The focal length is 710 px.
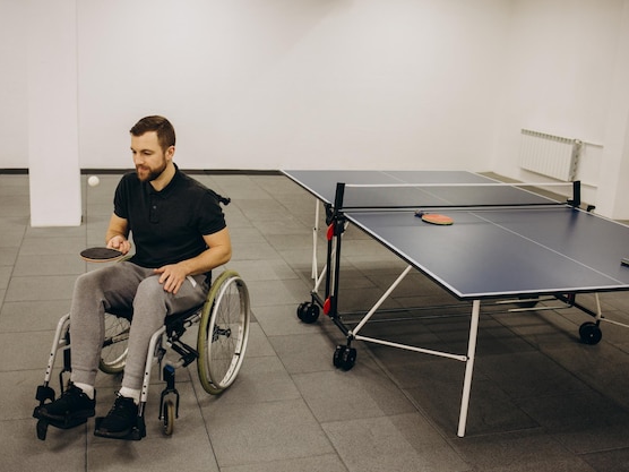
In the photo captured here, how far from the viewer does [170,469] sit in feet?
7.95

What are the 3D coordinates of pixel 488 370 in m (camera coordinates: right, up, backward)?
(0.82, -0.64, -3.34)

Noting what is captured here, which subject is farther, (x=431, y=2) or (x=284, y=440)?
(x=431, y=2)

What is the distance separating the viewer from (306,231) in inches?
225

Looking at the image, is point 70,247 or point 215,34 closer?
point 70,247

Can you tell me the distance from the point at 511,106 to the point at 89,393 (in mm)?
7219

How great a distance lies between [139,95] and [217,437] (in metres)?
5.61

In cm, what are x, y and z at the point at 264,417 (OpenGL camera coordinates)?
(-20, -72, -280)

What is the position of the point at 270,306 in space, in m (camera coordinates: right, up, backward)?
(-0.25, -0.40, -4.01)

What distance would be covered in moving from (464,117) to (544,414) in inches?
250

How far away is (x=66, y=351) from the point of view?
262cm

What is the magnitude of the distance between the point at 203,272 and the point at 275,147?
18.3ft

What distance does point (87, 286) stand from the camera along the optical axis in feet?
8.35

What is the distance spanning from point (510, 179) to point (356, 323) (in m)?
5.37

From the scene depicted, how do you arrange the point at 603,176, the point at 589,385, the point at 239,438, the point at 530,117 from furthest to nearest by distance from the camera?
the point at 530,117 > the point at 603,176 > the point at 589,385 > the point at 239,438

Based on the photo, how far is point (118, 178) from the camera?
286 inches

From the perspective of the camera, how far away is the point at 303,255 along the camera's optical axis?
16.5ft

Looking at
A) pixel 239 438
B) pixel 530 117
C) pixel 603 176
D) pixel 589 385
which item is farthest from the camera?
pixel 530 117

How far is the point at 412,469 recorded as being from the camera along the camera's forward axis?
2510mm

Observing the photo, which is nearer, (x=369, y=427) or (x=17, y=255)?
(x=369, y=427)

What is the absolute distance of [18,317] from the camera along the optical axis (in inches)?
143

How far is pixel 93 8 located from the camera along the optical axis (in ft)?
23.6

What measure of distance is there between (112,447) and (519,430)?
157cm
